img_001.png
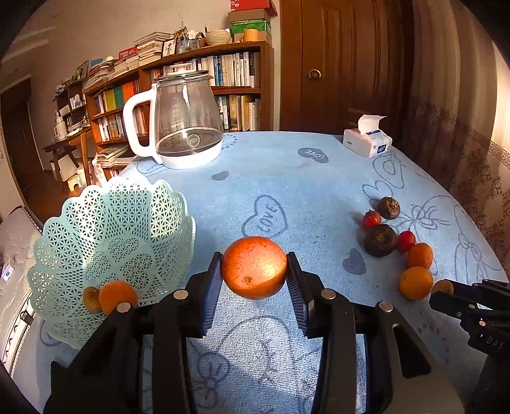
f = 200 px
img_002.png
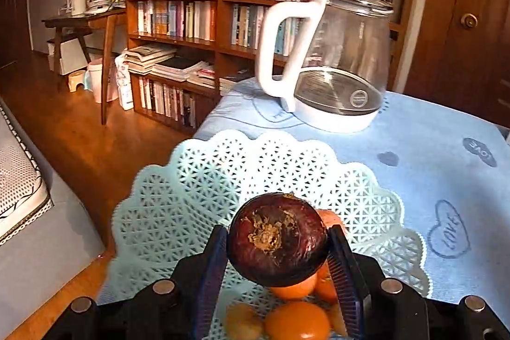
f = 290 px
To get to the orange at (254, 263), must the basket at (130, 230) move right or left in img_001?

right

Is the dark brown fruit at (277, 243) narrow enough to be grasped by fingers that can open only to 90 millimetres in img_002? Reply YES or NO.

YES

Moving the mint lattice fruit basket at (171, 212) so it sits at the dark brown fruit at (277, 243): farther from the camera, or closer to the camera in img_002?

closer

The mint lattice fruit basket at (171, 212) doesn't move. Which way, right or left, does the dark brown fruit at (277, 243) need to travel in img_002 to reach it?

left

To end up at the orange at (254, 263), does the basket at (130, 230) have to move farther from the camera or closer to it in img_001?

closer

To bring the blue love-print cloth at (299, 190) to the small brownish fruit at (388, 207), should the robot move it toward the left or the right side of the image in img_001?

right

